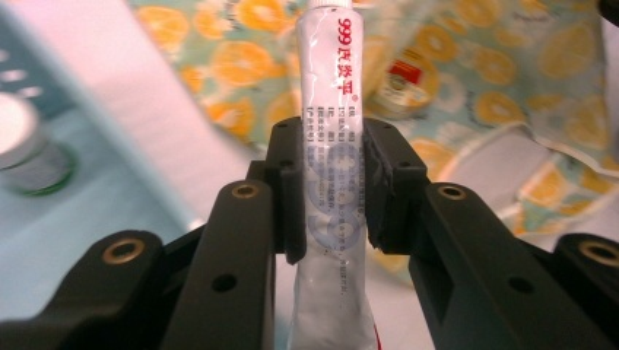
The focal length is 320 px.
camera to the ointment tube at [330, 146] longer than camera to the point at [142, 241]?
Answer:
Yes
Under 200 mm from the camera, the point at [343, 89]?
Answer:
Yes
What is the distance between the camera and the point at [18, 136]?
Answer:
161 mm
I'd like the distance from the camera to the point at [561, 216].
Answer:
272 mm
